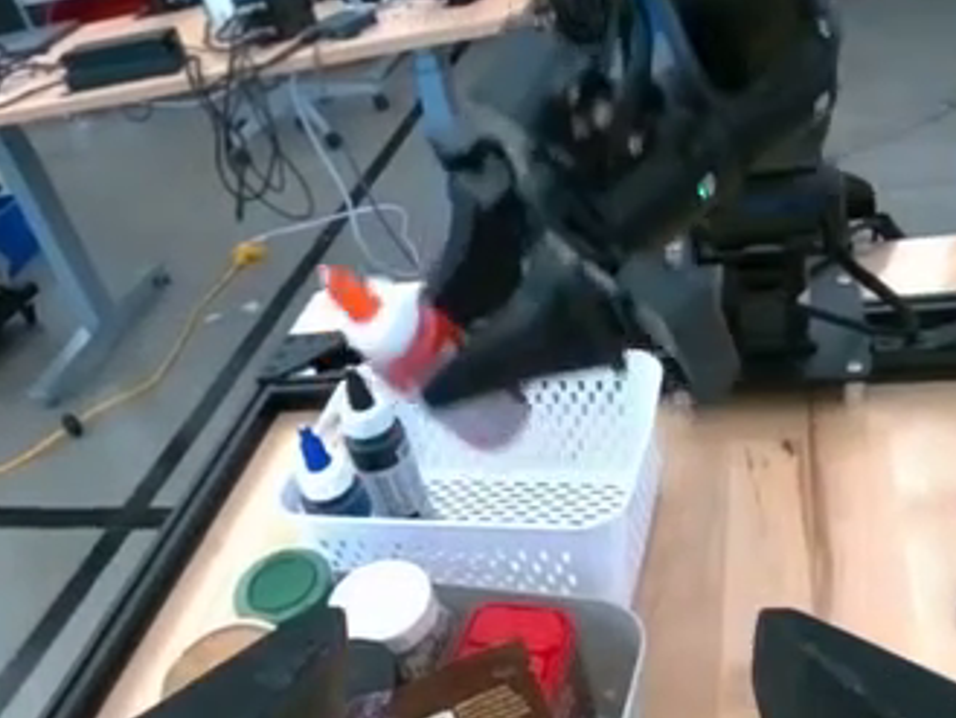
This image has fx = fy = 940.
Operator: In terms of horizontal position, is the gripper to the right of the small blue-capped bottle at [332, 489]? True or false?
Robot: True.
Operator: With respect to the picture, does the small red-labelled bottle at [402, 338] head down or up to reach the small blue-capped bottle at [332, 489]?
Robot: Down.
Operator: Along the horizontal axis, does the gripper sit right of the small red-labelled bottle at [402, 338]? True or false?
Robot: True.
